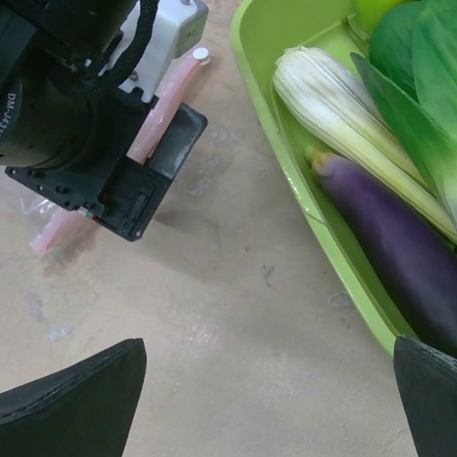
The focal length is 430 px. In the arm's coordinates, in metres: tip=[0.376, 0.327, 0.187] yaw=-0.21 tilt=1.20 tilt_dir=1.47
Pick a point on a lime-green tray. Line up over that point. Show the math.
Lime-green tray: pixel (278, 25)
Going straight down, the gripper lands at: (329, 397)
Offset right in the image: about -0.016 m
Offset up in the image: about 0.297 m
Image right, in the arm's axes = (cos(yaw), sin(yaw)) = (cos(-0.21), sin(-0.21)) = (0.978, -0.208)
Image up, in the arm's axes = (-sin(yaw), cos(yaw)) = (0.208, 0.978)
Move = offset right * image right + offset up * image up = -0.016 * (0.978, -0.208) + 0.297 * (0.208, 0.978) = (0.046, 0.294) m
Goal = tip + move = (0.376, 0.327) + (0.046, 0.294) = (0.422, 0.621) m
Distance to move = sqrt(0.046^2 + 0.294^2) = 0.298 m
Lined up before moving (within 0.02 m)? 0.298 >= 0.02, so no
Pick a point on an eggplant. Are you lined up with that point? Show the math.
Eggplant: pixel (428, 283)
Going straight down, the gripper lands at: (329, 397)
Offset right in the image: about 0.071 m
Offset up in the image: about 0.059 m
Image right, in the arm's axes = (cos(yaw), sin(yaw)) = (cos(-0.21), sin(-0.21)) = (0.978, -0.208)
Image up, in the arm's axes = (-sin(yaw), cos(yaw)) = (0.208, 0.978)
Move = offset right * image right + offset up * image up = 0.071 * (0.978, -0.208) + 0.059 * (0.208, 0.978) = (0.082, 0.043) m
Goal = tip + move = (0.376, 0.327) + (0.082, 0.043) = (0.458, 0.370) m
Distance to move = sqrt(0.082^2 + 0.043^2) = 0.093 m
Lined up (within 0.02 m)? 0.093 >= 0.02, so no
